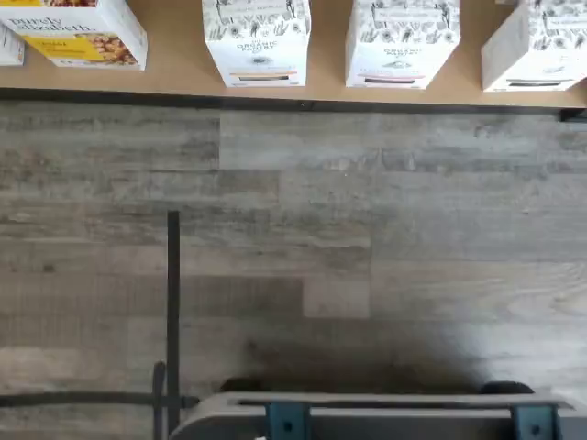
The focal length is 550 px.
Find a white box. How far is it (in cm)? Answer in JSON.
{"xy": [258, 38], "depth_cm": 65.1}
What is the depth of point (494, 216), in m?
0.890
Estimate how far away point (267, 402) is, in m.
0.589
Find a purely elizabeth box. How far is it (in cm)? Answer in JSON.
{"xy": [98, 34], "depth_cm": 69.9}
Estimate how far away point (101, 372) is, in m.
0.879
